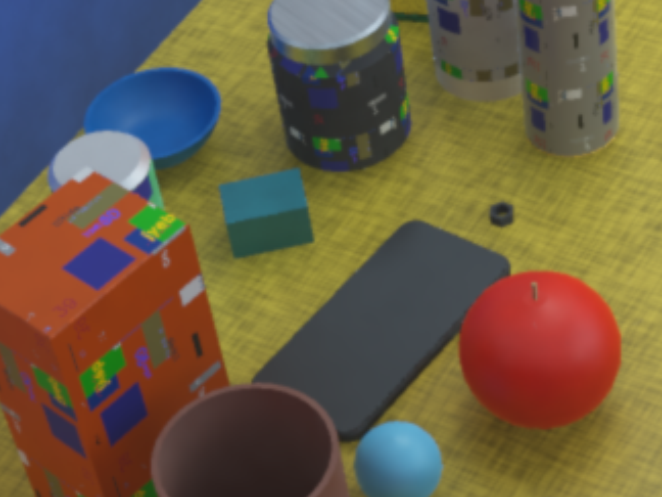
(1) If you measured straight from the jar @ x=338, y=72 to point x=235, y=273 with a ruler, what would you get? Report lengths in millimetres. Digits only.
Solution: 125
(2) The block @ x=266, y=213 to point x=238, y=183, how far? Report lengths in millimetres. Digits only.
Solution: 32
(3) Can you tell if the block @ x=266, y=213 is closer to the camera than point x=48, y=405? Answer yes or no.
Solution: No.
